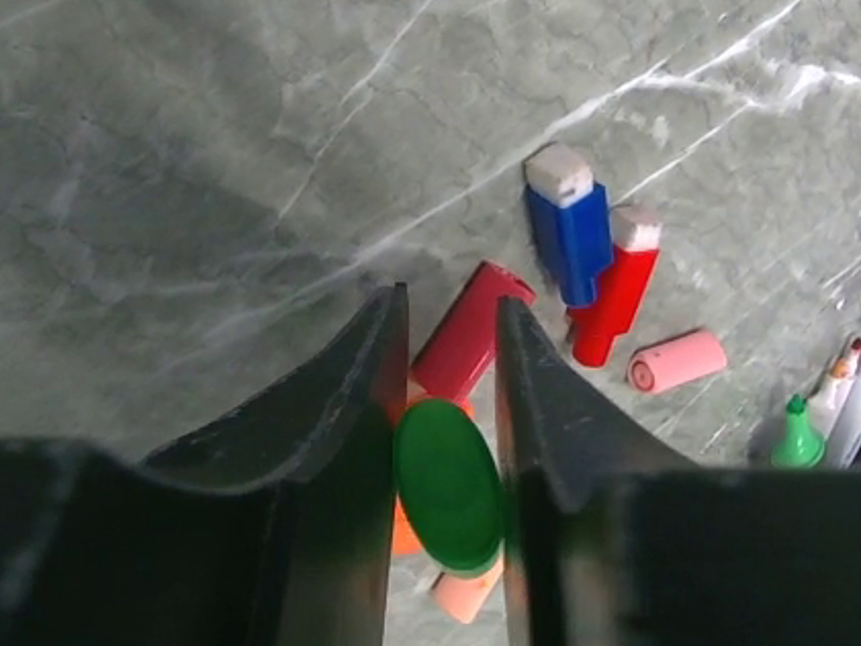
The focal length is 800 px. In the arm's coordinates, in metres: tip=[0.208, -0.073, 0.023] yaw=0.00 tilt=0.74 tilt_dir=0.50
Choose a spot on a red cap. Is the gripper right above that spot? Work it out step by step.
Red cap: pixel (475, 326)
Where the gripper would land: (408, 270)
Offset right in the picture ≈ 0.012 m
Offset up in the picture ≈ -0.016 m
Picture right, in the arm's axes = (cos(yaw), sin(yaw)) = (cos(0.00), sin(0.00)) = (1.000, 0.000)
Picture up, in the arm's axes = (-sin(yaw), cos(yaw)) = (0.000, 1.000)
Move = offset right · picture right + offset up · picture up = 0.012 · (1.000, 0.000) + (-0.016) · (0.000, 1.000) = (0.012, -0.016) m
Goal = tip + move = (0.208, -0.073) + (0.012, -0.016) = (0.220, -0.089) m
Length of the move = √(0.012² + (-0.016)²) = 0.02000 m
Lined up (within 0.02 m)? 0.02000 ≥ 0.02, so no
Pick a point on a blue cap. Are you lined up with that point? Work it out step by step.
Blue cap: pixel (567, 234)
Where the gripper would land: (408, 270)
Offset right in the picture ≈ 0.031 m
Offset up in the picture ≈ 0.003 m
Picture right, in the arm's axes = (cos(yaw), sin(yaw)) = (cos(0.00), sin(0.00)) = (1.000, 0.000)
Picture up, in the arm's axes = (-sin(yaw), cos(yaw)) = (0.000, 1.000)
Move = offset right · picture right + offset up · picture up = 0.031 · (1.000, 0.000) + 0.003 · (0.000, 1.000) = (0.031, 0.003) m
Goal = tip + move = (0.208, -0.073) + (0.031, 0.003) = (0.239, -0.070) m
Length of the move = √(0.031² + 0.003²) = 0.031 m
Lined up (within 0.02 m)? 0.031 ≥ 0.02, so no
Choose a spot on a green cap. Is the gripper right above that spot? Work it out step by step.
Green cap: pixel (452, 487)
Where the gripper would land: (408, 270)
Offset right in the picture ≈ -0.022 m (measured in the arm's xy plane; from this camera angle, the point appears right of the landing spot)
Offset up in the picture ≈ -0.004 m
Picture right, in the arm's axes = (cos(yaw), sin(yaw)) = (cos(0.00), sin(0.00)) = (1.000, 0.000)
Picture up, in the arm's axes = (-sin(yaw), cos(yaw)) = (0.000, 1.000)
Move = offset right · picture right + offset up · picture up = -0.022 · (1.000, 0.000) + (-0.004) · (0.000, 1.000) = (-0.022, -0.004) m
Goal = tip + move = (0.208, -0.073) + (-0.022, -0.004) = (0.186, -0.077) m
Length of the move = √((-0.022)² + (-0.004)²) = 0.022 m
Lined up (within 0.02 m)? 0.022 ≥ 0.02, so no
